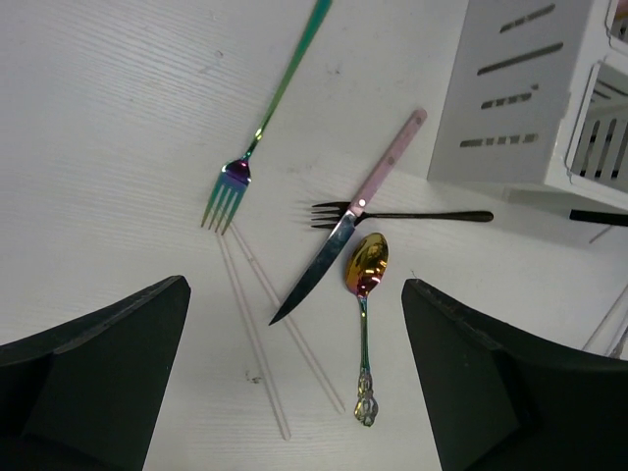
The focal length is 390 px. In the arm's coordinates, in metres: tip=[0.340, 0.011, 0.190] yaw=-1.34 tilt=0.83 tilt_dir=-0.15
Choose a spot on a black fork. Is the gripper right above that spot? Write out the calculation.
Black fork: at (330, 213)
Where the gripper would land: (223, 236)
Offset right in the picture ~ 0.092 m
Offset up in the picture ~ 0.019 m
Picture right, in the arm's axes = (cos(yaw), sin(yaw)) = (cos(-1.34), sin(-1.34)) = (0.229, -0.973)
Picture up, in the arm's axes = (-sin(yaw), cos(yaw)) = (0.973, 0.229)
Move = offset right * picture right + offset up * picture up = 0.092 * (0.229, -0.973) + 0.019 * (0.973, 0.229) = (0.040, -0.085) m
Goal = tip + move = (0.340, 0.011) + (0.040, -0.085) = (0.380, -0.074) m
Length of the move = sqrt(0.040**2 + (-0.085)**2) = 0.094 m
Lined up (within 0.02 m)? 0.094 >= 0.02, so no
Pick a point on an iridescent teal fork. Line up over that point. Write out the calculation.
Iridescent teal fork: at (234, 179)
Where the gripper would land: (223, 236)
Offset right in the picture ~ 0.009 m
Offset up in the picture ~ 0.046 m
Picture right, in the arm's axes = (cos(yaw), sin(yaw)) = (cos(-1.34), sin(-1.34)) = (0.229, -0.973)
Picture up, in the arm's axes = (-sin(yaw), cos(yaw)) = (0.973, 0.229)
Move = offset right * picture right + offset up * picture up = 0.009 * (0.229, -0.973) + 0.046 * (0.973, 0.229) = (0.047, 0.002) m
Goal = tip + move = (0.340, 0.011) + (0.047, 0.002) = (0.387, 0.013) m
Length of the move = sqrt(0.047**2 + 0.002**2) = 0.047 m
Lined up already (within 0.02 m)? 0.047 >= 0.02, so no
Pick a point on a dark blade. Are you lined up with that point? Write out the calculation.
Dark blade: at (340, 235)
Where the gripper would land: (223, 236)
Offset right in the picture ~ 0.101 m
Offset up in the picture ~ -0.001 m
Picture right, in the arm's axes = (cos(yaw), sin(yaw)) = (cos(-1.34), sin(-1.34)) = (0.229, -0.973)
Picture up, in the arm's axes = (-sin(yaw), cos(yaw)) = (0.973, 0.229)
Move = offset right * picture right + offset up * picture up = 0.101 * (0.229, -0.973) + (-0.001) * (0.973, 0.229) = (0.022, -0.099) m
Goal = tip + move = (0.340, 0.011) + (0.022, -0.099) = (0.362, -0.088) m
Length of the move = sqrt(0.022**2 + (-0.099)**2) = 0.101 m
Lined up (within 0.02 m)? 0.101 >= 0.02, so no
